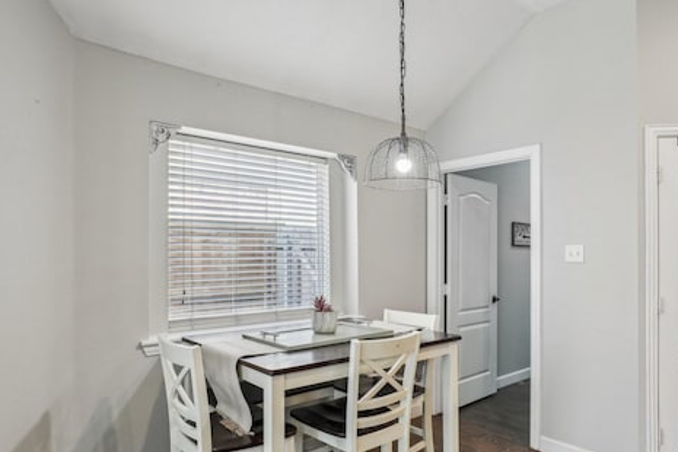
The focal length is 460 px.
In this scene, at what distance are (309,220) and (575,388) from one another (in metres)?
2.14

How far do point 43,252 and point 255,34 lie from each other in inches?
65.2

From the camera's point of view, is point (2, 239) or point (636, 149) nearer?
point (2, 239)

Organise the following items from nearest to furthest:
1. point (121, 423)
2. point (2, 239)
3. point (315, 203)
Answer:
point (2, 239) → point (121, 423) → point (315, 203)

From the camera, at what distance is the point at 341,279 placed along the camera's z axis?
3589mm

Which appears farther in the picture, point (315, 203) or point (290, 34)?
point (315, 203)

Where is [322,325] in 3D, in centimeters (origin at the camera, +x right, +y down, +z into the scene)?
(-10, 59, 271)

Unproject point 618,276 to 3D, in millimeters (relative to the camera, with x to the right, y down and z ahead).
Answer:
(1748, 319, 2961)

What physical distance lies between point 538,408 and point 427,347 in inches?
51.7

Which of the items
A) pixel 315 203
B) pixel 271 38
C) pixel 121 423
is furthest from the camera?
pixel 315 203

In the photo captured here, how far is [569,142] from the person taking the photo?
10.6 feet

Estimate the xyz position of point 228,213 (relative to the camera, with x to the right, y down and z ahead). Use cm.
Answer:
(-72, -8, 298)

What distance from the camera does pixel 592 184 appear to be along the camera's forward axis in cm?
310

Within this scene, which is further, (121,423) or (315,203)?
(315,203)

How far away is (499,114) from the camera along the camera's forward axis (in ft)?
12.0

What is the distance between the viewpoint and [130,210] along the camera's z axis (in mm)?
2471

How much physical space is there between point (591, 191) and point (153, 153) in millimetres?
2755

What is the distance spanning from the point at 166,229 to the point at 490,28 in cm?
268

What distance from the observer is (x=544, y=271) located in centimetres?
333

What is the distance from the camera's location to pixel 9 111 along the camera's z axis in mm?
1825

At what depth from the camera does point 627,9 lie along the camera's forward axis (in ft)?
9.76

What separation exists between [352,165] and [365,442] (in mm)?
2073

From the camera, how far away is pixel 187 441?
2.04 metres
